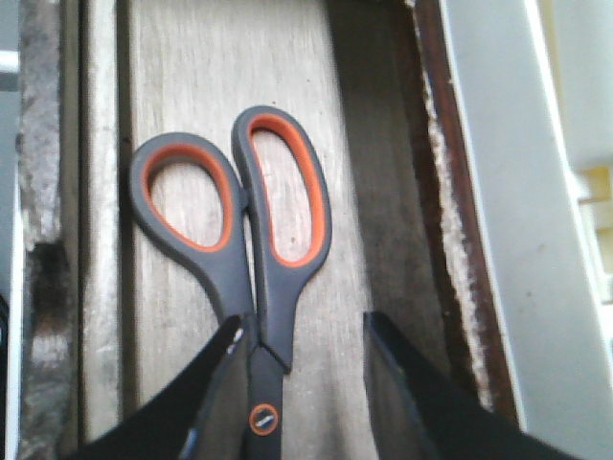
(1) State which way the open drawer located at column 192, row 77 must move sideways for it to be horizontally centred in the photo.
Solution: Right.
(2) Based on the image, should the gripper go left or right to retreat from the scissors located at column 270, row 307?
Solution: Right.
(3) With respect to the open drawer located at column 192, row 77, does the scissors located at column 270, row 307 appear down or up in the frame?
Solution: Down.
